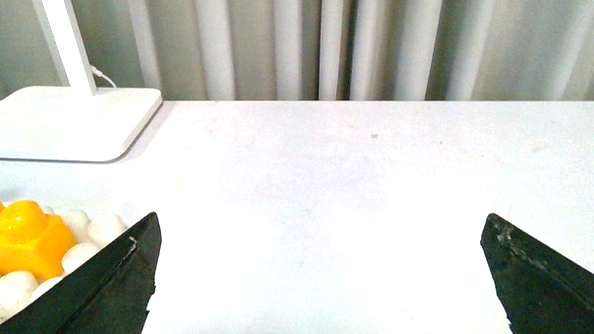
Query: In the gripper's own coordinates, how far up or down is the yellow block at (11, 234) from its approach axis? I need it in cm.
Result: 11.6 centimeters down
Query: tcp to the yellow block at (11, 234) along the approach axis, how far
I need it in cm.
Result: 11.3 centimeters
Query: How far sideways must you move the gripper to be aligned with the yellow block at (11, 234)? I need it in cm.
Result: 18.7 centimeters to the left
